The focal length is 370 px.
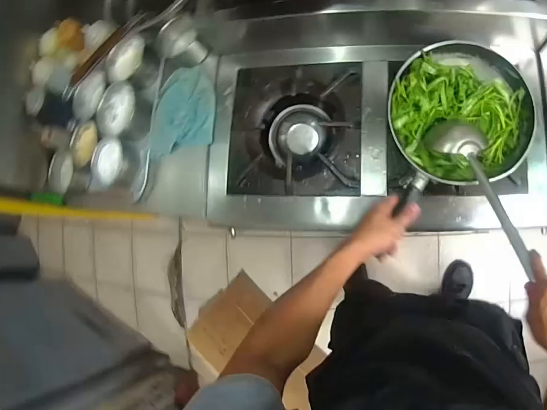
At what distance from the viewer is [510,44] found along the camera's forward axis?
25.72 inches

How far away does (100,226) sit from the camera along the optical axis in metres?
1.855

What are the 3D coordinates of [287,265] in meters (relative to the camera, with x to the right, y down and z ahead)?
(0.056, 0.256, 1.570)

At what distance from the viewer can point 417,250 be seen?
1.365 m

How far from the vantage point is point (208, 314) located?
1637 millimetres

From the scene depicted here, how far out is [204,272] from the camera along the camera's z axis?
1.668 metres

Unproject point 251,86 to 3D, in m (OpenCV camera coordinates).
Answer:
(-0.059, -0.270, 0.825)

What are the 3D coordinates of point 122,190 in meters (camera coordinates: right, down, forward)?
(-0.415, -0.028, 0.946)

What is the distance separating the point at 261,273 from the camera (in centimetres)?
161.2

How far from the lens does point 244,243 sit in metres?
1.569

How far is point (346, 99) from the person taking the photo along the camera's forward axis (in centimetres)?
76.0

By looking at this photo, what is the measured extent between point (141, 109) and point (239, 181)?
1.061 ft

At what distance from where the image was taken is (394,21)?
0.731 meters
